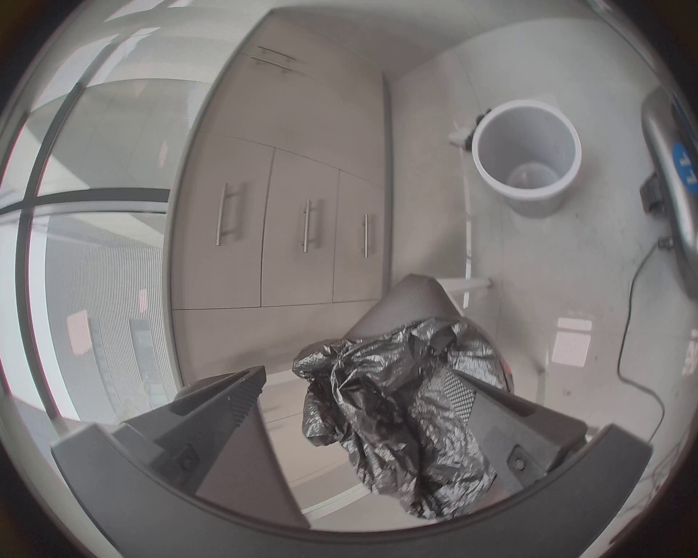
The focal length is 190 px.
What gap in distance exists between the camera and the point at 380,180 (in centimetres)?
70.6

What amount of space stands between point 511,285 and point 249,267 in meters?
0.728

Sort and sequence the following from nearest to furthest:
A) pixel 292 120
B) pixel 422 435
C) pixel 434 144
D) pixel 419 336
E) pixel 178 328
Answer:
pixel 419 336 → pixel 422 435 → pixel 178 328 → pixel 292 120 → pixel 434 144

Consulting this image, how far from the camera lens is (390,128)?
817 mm

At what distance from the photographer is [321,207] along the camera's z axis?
0.554 metres

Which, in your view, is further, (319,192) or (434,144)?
(434,144)

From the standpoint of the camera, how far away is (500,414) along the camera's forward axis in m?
0.045

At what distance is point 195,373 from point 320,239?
506 millimetres

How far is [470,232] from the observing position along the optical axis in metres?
0.552

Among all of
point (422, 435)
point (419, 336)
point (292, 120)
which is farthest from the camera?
point (292, 120)

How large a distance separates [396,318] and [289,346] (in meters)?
0.383

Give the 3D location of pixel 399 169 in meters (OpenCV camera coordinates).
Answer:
(0.236, -0.509, 0.788)

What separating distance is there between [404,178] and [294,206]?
54.4cm

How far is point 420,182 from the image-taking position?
70.6cm

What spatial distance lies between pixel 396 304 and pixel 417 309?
35mm

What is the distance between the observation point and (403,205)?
0.777 metres

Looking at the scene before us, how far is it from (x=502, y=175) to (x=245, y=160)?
693 mm

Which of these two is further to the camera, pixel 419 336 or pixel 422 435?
pixel 422 435

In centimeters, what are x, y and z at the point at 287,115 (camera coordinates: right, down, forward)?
(-19.1, -50.6, 45.3)

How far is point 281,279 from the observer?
19.34 inches

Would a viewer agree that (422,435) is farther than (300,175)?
No

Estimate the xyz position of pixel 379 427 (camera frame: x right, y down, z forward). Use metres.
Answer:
(0.035, 0.170, 0.179)

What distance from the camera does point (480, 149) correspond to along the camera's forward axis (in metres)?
0.313
